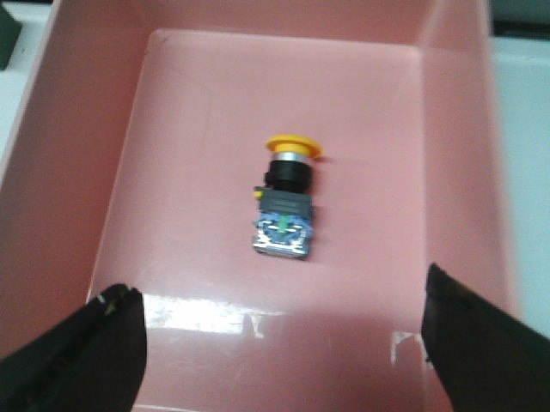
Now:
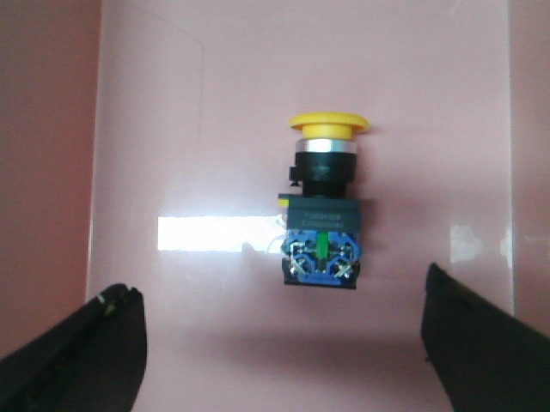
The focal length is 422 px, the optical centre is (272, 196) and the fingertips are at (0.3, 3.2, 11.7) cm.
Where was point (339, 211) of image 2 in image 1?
[297, 201]
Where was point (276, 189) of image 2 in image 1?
[253, 186]
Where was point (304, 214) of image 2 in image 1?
[271, 200]
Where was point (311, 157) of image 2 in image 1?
[280, 163]
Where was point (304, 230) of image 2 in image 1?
[271, 212]
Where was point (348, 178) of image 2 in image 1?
[305, 181]
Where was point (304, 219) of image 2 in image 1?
[271, 204]
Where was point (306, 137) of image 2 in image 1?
[277, 151]
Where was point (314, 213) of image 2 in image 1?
[279, 200]
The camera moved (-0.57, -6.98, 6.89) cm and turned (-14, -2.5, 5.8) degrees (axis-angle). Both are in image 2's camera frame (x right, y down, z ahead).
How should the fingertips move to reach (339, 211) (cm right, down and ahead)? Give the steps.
Same point in image 1: (297, 201)
Lens distortion: small
Without the rotation = (297, 201) rotated by (14, 2.5, -5.8) degrees = (312, 92)
Shift in y = 92 − 211 = -119 px
Pixels from centre = 92 − 196 = -104 px
Depth = (focal length × move down − pixels from centre × move ahead) / shift = (422 × (-6.98) − (-104) × 6.89) / (-119) = (-2945.56 − (-716.56)) / (-119) = -2229 / (-119) = 18.7 cm
Right of the camera = (x − centre x) × depth / focal length = (339 − 272) × 18.7 / 422 = 3.0 cm
Down from the camera = (y − centre y) × depth / focal length = (211 − 196) × 18.7 / 422 = 0.7 cm
Offset = (right, down, depth) − fingertips = (3.0, 0.7, 18.7) − (0.3, 3.2, 11.7) = (2.7, -2.5, 7.0) cm
Would closing now pinch that exact spot? no
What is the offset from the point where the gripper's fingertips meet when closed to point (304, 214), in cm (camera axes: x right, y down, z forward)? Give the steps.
Same point in image 1: (271, 200)
Lens distortion: small
Without the rotation = (271, 200) rotated by (14, 2.5, -5.8) degrees = (285, 94)
Shift in y = 94 − 214 = -120 px
Pixels from centre = 94 − 196 = -102 px
Depth = (focal length × move down − pixels from centre × move ahead) / shift = (422 × (-6.98) − (-102) × 6.89) / (-120) = (-2945.56 − (-702.78)) / (-120) = -2242.78 / (-120) = 18.7 cm
Right of the camera = (x − centre x) × depth / focal length = (304 − 272) × 18.7 / 422 = 1.4 cm
Down from the camera = (y − centre y) × depth / focal length = (214 − 196) × 18.7 / 422 = 0.8 cm
Offset = (right, down, depth) − fingertips = (1.4, 0.8, 18.7) − (0.3, 3.2, 11.7) = (1.1, -2.4, 7.0) cm
Would closing now pinch that exact spot? no
